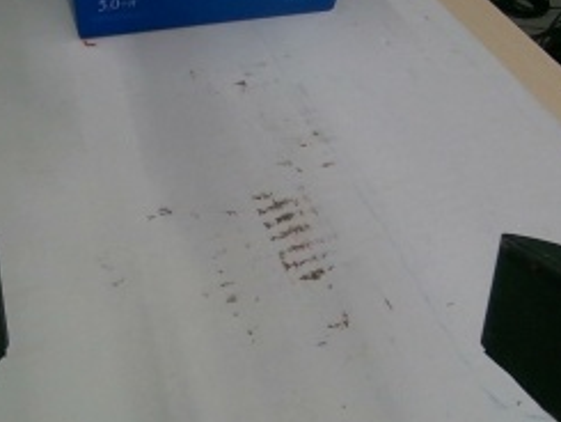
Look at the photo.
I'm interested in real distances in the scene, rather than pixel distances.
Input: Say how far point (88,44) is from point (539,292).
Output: 408 mm
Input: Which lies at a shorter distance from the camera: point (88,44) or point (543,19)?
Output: point (88,44)
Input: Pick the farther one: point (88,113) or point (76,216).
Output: point (88,113)
